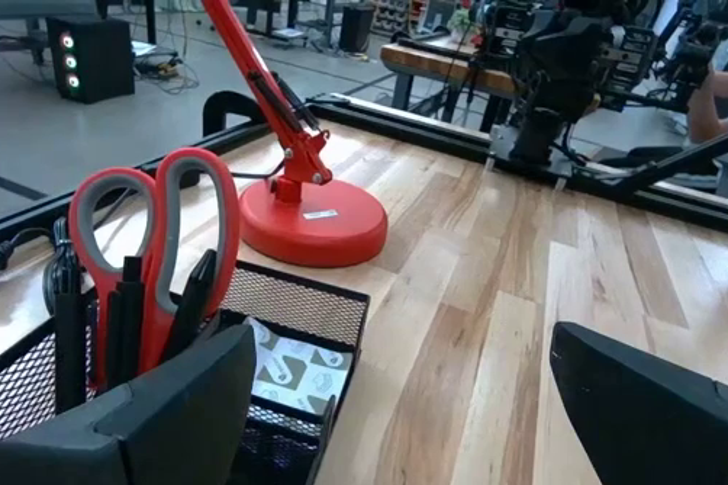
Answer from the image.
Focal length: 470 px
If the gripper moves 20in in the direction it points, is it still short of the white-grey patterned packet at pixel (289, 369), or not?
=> no
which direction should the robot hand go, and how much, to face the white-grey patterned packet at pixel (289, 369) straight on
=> left: 2.4in, then down: 4.2in
